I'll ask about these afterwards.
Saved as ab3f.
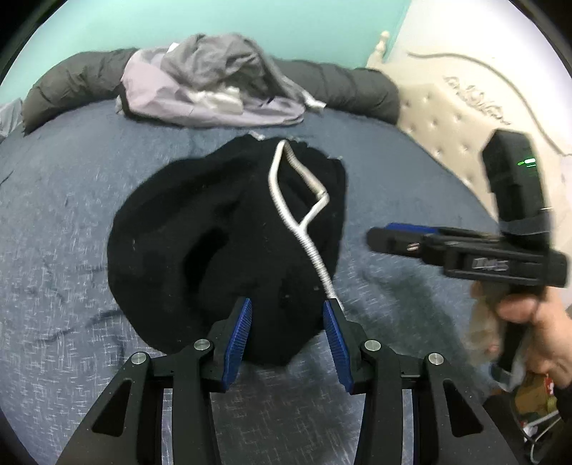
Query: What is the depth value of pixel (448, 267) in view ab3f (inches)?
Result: Looks like 3.8 in.
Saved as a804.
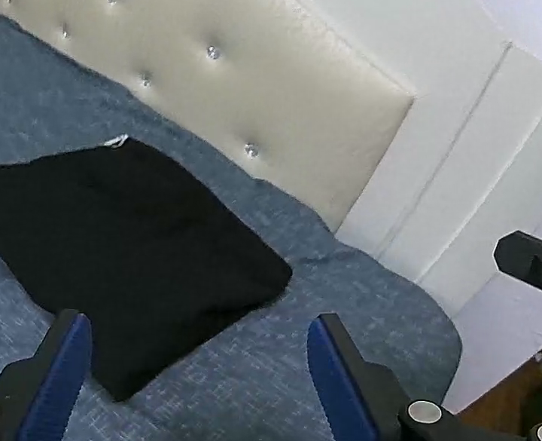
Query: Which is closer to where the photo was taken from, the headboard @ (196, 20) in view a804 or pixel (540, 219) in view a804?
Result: Pixel (540, 219) in view a804 is nearer the lens.
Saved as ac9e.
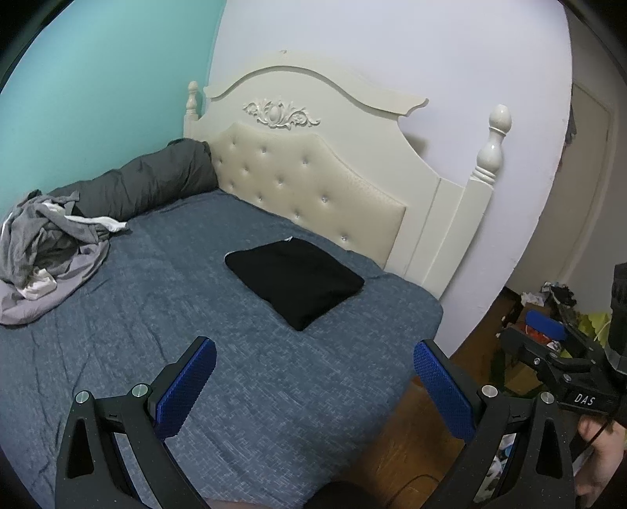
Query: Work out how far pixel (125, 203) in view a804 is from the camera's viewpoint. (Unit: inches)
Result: The depth is 18.5 in.
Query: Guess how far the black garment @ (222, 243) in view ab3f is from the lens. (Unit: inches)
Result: It's about 5.7 in away.
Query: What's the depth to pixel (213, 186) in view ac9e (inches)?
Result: 38.5 in.
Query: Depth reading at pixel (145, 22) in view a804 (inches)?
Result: 23.1 in or so.
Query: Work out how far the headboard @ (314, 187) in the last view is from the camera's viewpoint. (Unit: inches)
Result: Roughly 29.0 in from the viewpoint.
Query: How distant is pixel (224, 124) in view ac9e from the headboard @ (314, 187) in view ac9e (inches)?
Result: Approximately 21.1 in.
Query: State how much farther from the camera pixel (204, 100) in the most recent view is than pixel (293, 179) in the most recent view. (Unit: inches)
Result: Roughly 8.2 in.
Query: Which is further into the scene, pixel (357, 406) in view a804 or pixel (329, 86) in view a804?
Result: It would be pixel (329, 86) in view a804.
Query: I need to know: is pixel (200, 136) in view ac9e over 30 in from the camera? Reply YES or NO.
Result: YES.
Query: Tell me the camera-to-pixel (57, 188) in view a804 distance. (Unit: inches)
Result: The camera is 18.2 in from pixel (57, 188) in view a804.
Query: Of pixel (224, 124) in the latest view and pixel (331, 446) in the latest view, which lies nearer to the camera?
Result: Pixel (331, 446) in the latest view.
